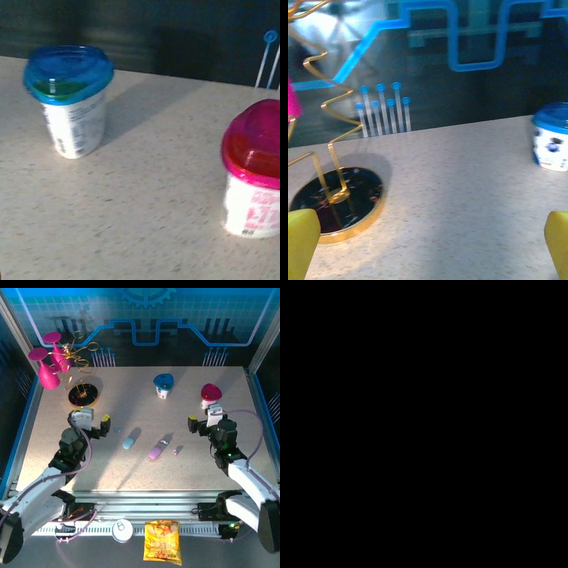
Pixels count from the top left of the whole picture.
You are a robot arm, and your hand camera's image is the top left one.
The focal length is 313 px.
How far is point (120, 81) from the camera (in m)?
0.521
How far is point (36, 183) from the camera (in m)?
0.348
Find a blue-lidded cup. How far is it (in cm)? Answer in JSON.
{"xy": [68, 103], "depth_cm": 30.7}
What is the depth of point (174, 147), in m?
0.400
